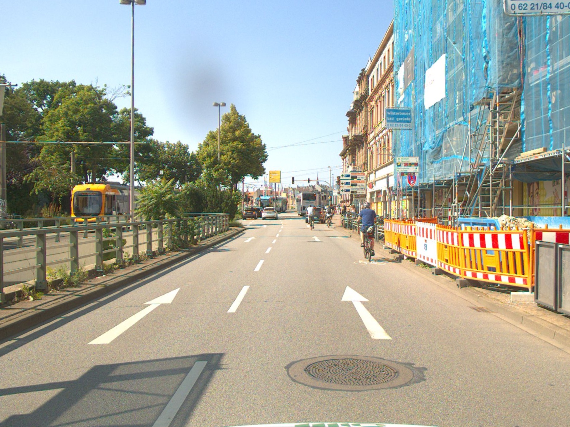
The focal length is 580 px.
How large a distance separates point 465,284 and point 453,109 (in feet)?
42.1

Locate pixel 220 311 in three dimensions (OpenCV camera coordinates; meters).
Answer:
(-0.99, 1.43, 8.87)

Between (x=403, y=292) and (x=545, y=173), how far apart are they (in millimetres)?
7140

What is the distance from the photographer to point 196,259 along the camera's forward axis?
750 inches

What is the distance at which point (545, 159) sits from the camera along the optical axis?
14.1 metres

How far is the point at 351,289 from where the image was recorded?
1141 cm

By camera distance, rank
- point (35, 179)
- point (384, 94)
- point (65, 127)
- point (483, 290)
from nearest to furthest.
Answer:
point (483, 290)
point (35, 179)
point (384, 94)
point (65, 127)

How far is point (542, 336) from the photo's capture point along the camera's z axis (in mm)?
7207

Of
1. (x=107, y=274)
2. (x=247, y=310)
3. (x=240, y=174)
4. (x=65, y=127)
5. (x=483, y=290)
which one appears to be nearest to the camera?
(x=247, y=310)

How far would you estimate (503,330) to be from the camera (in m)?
7.55

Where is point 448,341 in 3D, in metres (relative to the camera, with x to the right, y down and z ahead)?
(2.01, 1.50, 6.98)

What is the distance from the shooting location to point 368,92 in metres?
64.5

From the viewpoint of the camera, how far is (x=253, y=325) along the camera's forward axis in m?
7.71

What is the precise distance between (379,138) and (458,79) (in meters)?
32.7

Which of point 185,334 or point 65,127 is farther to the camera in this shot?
point 65,127

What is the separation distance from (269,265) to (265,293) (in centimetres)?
518

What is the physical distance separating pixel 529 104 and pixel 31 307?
1281cm

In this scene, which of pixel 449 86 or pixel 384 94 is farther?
pixel 384 94

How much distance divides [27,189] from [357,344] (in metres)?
56.9

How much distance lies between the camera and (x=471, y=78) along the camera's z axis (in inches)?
701

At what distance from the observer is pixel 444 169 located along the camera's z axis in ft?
78.6

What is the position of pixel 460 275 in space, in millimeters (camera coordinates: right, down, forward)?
(3577, 1210, 11563)

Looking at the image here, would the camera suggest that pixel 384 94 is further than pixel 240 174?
No
